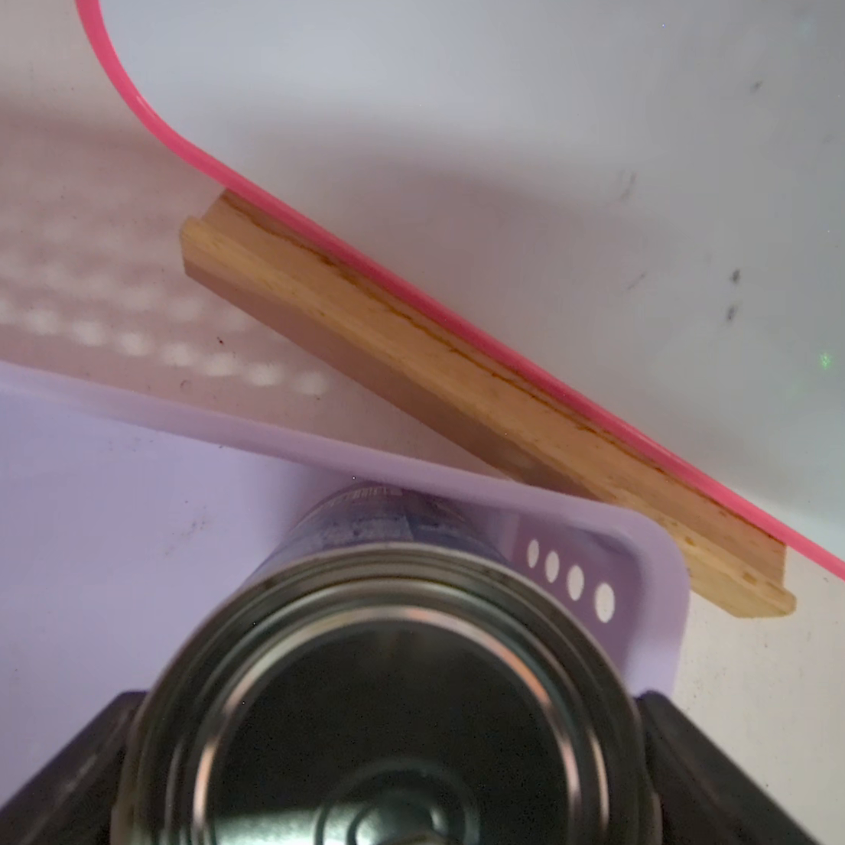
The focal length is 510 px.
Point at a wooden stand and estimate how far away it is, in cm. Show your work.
Location: (484, 418)
Opposite edges: (187, 221), (795, 600)
Size in the image = sqrt((795 - 187)**2 + (600 - 221)**2) = 716 px
True size ~ 18.9 cm
Distance = focal length * true size / size in the image = 510 * 18.9 / 716 = 13.5 cm
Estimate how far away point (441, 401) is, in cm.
13.6
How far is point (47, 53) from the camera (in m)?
0.182
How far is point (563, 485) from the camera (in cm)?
14.1
